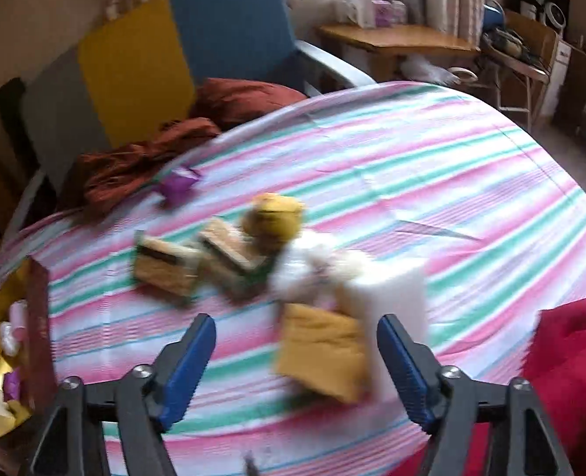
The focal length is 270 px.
The point @ (324, 349) from the point @ (394, 291), distance? Tell me briefly.

Roughly 6.6 centimetres in a straight line.

How far back from the lens is the point @ (394, 291)? Tell me briefly.

Close to 15.9 centimetres.

Depth to the point @ (324, 349), please. Tell me briefly.

Approximately 18.1 centimetres.

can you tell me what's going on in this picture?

a two-fingered gripper is held over a striped cloth with a bunch of small items scattered on it, with furniture around the edges.

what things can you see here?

a striped cloth, brown and white boxy items, crumpled white and yellowish things, a small purple item, dark red fabric, a container at the left edge, furniture and gripper fingers.

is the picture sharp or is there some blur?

fairly blurry, especially in the middle

